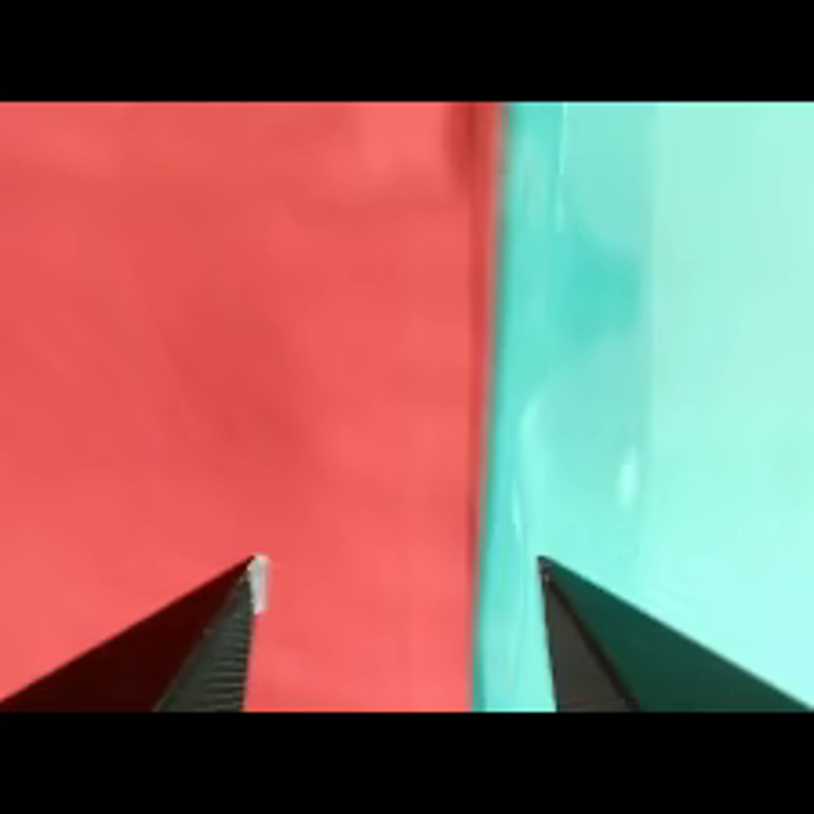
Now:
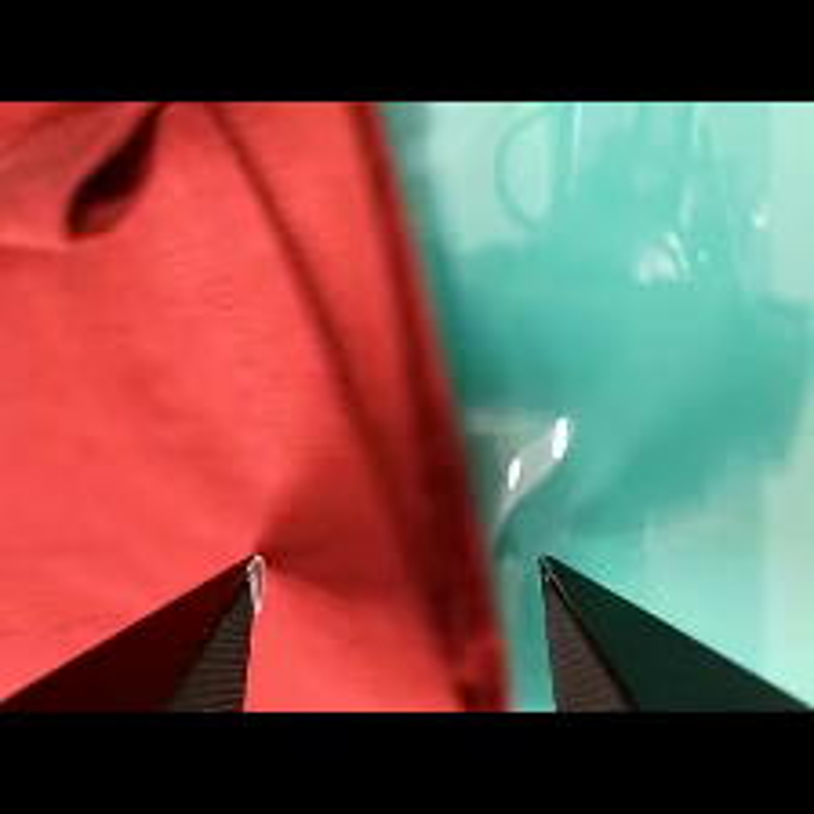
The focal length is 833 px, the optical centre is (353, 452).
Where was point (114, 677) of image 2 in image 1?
on the gripper
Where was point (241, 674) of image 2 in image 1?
on the gripper
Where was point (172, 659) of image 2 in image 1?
on the gripper
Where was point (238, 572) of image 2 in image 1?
on the gripper
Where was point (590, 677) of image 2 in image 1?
on the gripper
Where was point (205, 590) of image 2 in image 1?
on the gripper
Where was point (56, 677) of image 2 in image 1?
on the gripper
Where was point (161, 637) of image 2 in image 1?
on the gripper
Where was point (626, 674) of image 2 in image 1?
on the gripper
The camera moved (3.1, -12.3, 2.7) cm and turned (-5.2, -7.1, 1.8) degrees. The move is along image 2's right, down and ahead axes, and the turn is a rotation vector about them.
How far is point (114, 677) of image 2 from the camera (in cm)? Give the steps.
Same point in image 1: it moves with the camera, so can't triangulate
Depth by eye ≈ 11.4 cm
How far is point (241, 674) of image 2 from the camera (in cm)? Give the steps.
Same point in image 1: it moves with the camera, so can't triangulate
Depth by eye ≈ 15.6 cm
